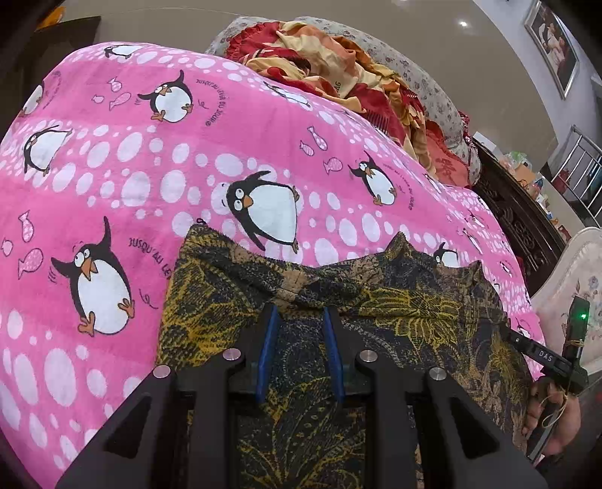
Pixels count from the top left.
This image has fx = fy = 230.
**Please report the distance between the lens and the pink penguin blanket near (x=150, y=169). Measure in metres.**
0.110 m

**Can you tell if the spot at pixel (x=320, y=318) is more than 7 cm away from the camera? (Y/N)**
Y

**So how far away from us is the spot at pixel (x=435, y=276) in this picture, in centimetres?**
17.5 cm

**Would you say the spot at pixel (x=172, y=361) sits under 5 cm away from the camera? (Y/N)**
N

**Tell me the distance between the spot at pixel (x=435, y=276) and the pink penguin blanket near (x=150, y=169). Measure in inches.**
8.9 in

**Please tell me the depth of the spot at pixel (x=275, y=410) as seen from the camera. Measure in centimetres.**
8.1 cm

